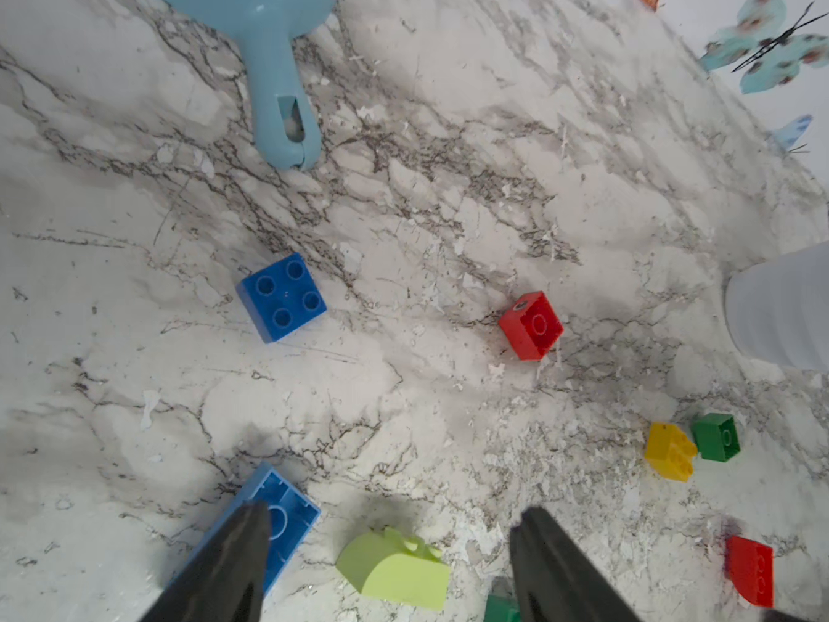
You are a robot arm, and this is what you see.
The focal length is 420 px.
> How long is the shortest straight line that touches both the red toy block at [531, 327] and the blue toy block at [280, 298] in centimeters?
12.9
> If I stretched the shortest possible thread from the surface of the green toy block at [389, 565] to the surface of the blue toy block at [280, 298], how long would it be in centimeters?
10.1
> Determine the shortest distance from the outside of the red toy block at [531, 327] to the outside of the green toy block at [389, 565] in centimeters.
12.4
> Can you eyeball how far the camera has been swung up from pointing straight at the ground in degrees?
33
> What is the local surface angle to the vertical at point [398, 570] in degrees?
88
